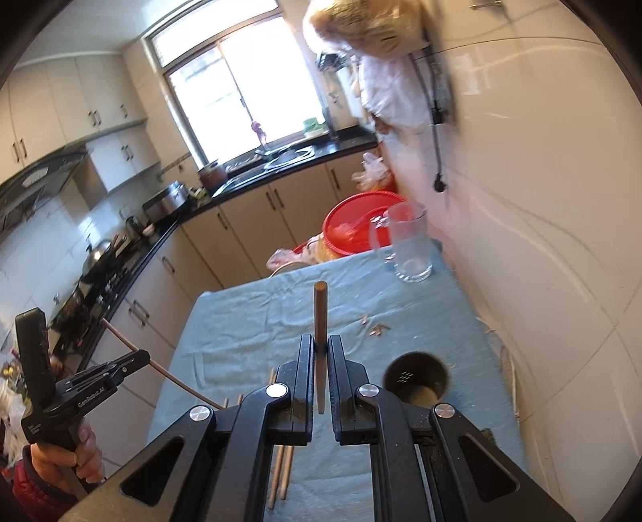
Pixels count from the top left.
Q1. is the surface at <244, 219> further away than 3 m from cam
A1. nope

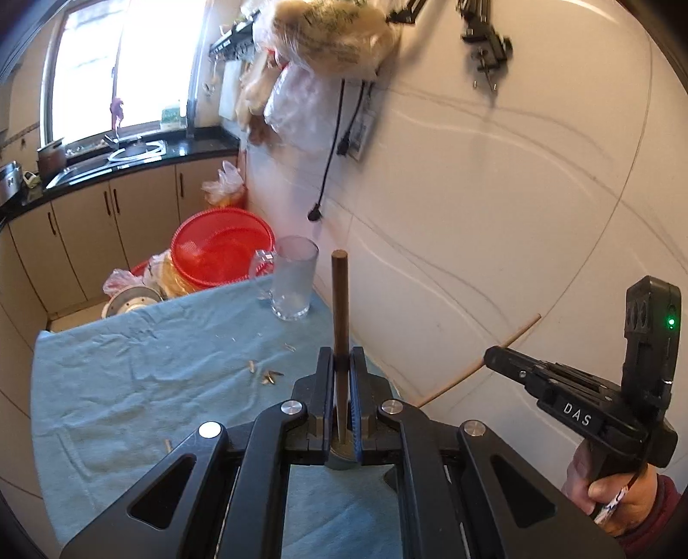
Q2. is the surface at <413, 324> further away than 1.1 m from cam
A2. nope

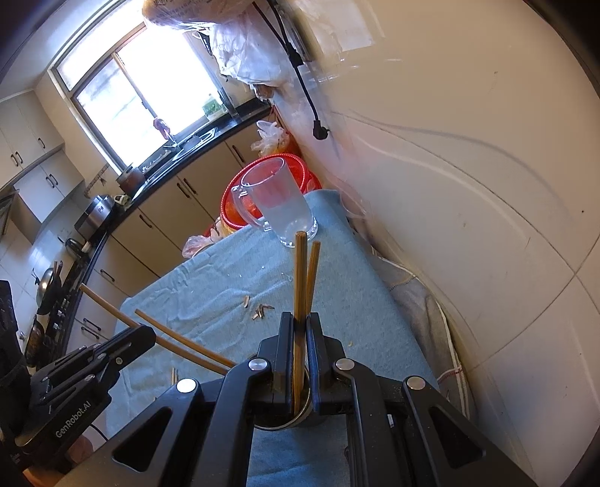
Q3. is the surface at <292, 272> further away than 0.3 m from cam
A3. yep

